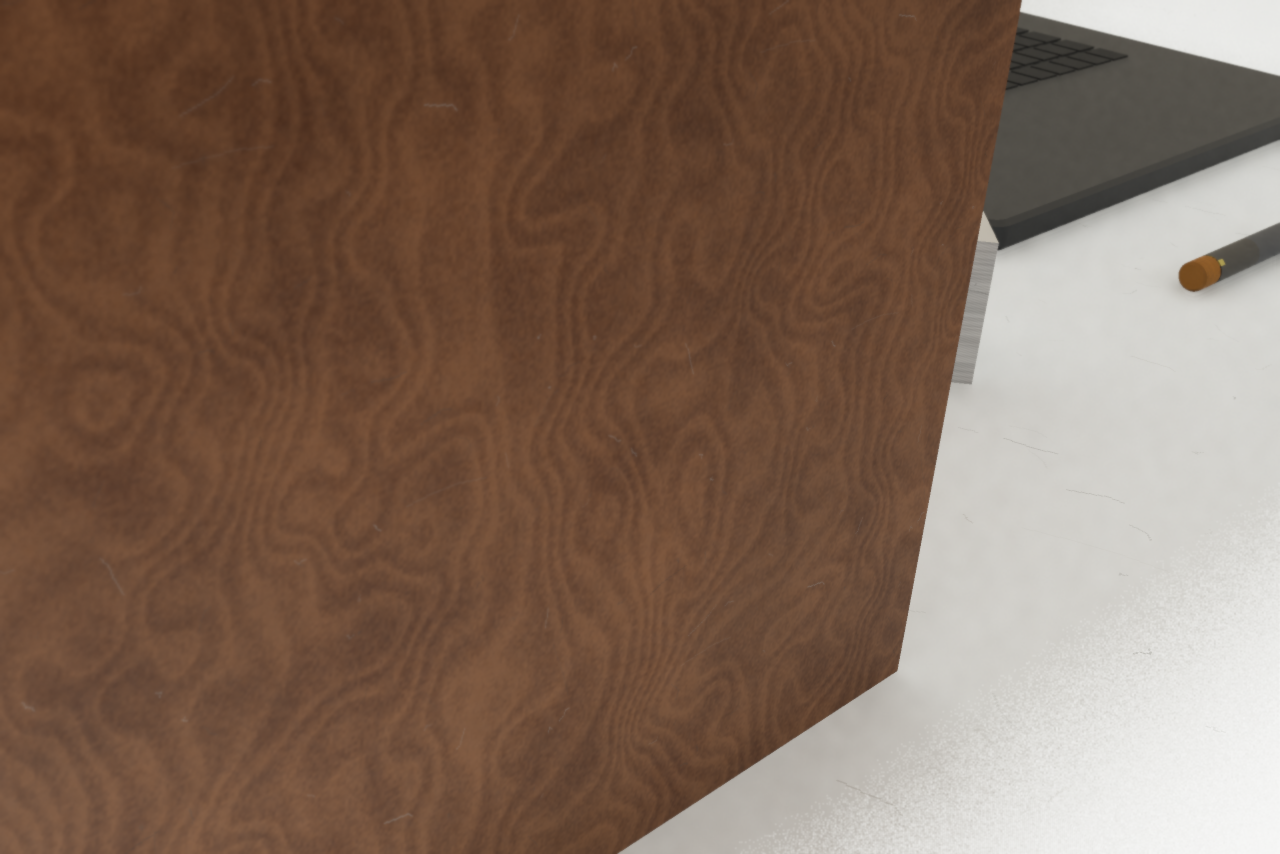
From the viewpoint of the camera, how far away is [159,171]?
0.212 m

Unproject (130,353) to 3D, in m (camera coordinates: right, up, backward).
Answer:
(-0.059, 0.008, -0.218)

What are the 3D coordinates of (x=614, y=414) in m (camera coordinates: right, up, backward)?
(-0.004, 0.002, -0.297)

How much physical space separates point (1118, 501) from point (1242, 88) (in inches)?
18.93

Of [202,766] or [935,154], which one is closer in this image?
[202,766]

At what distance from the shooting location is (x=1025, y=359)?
0.593 meters

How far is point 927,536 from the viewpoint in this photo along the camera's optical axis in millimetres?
475

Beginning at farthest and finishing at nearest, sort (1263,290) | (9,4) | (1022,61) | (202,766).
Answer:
(1022,61) > (1263,290) > (202,766) > (9,4)

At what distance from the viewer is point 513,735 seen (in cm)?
30.6

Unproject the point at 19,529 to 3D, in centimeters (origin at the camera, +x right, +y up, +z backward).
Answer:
(-7.0, -1.2, -21.4)

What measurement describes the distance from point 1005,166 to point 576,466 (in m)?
0.492

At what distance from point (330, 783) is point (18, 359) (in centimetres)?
9.3

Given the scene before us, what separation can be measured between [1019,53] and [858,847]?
2.141 ft

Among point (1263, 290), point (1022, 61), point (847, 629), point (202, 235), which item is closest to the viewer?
point (202, 235)

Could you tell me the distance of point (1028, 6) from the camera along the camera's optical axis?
111.2cm

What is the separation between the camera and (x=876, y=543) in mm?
385

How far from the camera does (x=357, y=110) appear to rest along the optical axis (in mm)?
232

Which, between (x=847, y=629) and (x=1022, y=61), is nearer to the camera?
(x=847, y=629)

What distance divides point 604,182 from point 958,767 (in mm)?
165

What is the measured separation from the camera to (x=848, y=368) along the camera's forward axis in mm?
351

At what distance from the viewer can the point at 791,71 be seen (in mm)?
303

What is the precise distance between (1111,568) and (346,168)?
289 mm
